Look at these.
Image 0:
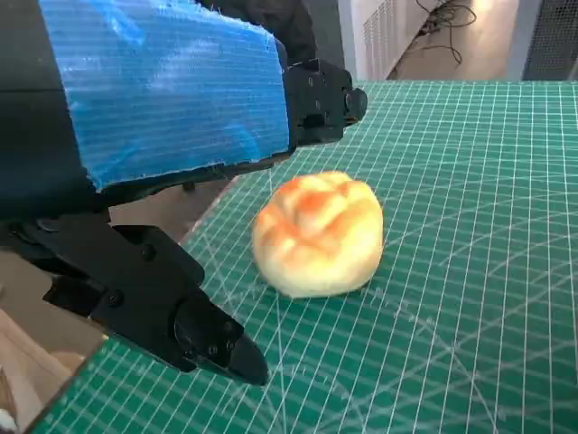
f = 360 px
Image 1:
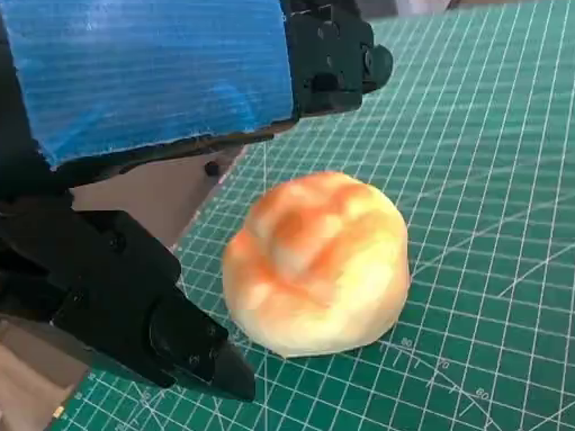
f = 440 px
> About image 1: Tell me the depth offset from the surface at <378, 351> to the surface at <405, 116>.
The surface at <405, 116> is 90 mm farther back.
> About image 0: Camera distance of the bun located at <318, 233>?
Roughly 186 mm from the viewpoint.
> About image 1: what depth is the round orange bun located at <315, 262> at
The camera is 159 mm from the round orange bun located at <315, 262>.
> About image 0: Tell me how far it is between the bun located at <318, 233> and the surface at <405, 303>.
Roughly 62 mm.
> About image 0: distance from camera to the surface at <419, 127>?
Its depth is about 309 mm.
